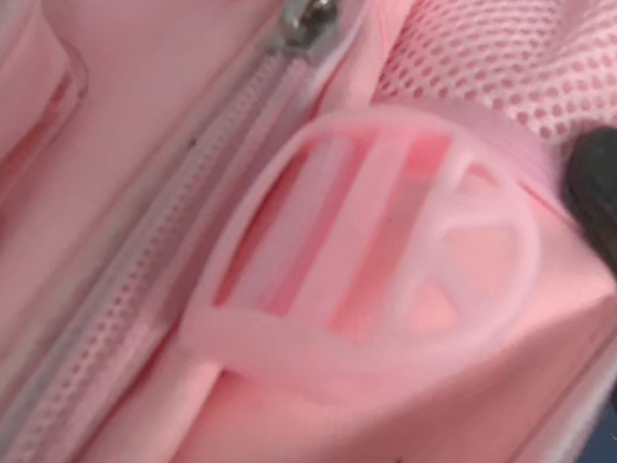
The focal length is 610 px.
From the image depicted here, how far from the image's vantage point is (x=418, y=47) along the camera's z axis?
0.10 m

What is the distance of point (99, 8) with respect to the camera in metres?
0.12

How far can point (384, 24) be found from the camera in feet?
0.34

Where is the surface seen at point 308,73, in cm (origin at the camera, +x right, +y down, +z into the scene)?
(0.1, -2.3, 9.6)

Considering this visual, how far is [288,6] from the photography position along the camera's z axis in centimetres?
10.3

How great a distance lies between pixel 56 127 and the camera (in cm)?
10.2

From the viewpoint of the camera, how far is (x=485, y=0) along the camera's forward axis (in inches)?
4.23

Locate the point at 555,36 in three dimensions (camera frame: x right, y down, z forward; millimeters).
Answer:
(44, -32, 103)

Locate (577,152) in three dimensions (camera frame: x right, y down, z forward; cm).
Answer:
(4.4, -1.2, 9.4)

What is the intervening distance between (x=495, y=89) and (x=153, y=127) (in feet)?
0.18

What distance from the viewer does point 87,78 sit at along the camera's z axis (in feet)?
0.36

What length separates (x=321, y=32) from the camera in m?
0.10

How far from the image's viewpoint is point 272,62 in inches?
3.83
